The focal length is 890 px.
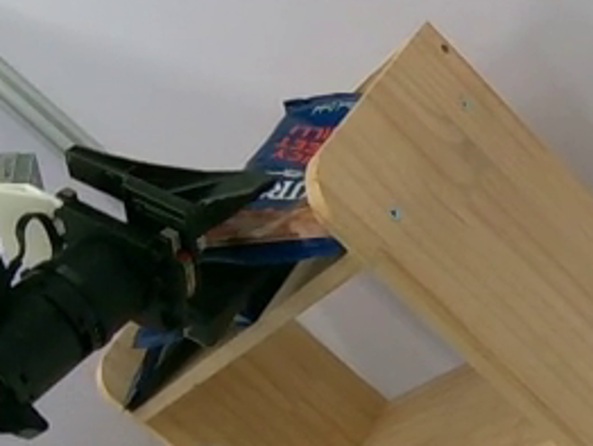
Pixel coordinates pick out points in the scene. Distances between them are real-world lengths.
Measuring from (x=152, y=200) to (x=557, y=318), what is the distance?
277 mm

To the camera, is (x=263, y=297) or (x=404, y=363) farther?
(x=404, y=363)

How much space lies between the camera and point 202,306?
1.926 ft

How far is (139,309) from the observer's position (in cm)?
54.7

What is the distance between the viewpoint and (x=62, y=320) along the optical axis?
1.677ft

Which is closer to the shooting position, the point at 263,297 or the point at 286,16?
the point at 263,297

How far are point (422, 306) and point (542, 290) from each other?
0.359 ft

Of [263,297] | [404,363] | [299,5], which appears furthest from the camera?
[404,363]

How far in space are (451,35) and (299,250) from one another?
30.4 centimetres

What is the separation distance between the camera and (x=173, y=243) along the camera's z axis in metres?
0.53

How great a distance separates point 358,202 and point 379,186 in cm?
2.2

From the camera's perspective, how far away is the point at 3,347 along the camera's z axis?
0.49 m

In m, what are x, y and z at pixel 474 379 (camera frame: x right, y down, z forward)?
(0.167, 0.146, 0.815)

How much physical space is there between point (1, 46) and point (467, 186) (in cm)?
66.3

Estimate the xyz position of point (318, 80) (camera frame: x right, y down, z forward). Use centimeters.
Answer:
(2.3, -13.4, 88.2)

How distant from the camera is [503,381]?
1.794ft

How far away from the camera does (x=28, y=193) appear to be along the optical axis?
575mm

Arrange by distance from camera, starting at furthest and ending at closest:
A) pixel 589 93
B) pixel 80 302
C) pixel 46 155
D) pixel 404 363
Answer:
1. pixel 46 155
2. pixel 404 363
3. pixel 589 93
4. pixel 80 302

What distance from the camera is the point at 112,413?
0.98 meters

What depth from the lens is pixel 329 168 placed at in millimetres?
541

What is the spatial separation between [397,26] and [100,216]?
37.1 centimetres

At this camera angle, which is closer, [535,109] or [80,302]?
[80,302]

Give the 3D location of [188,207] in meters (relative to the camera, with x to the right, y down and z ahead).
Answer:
(-0.059, -0.007, 0.519)
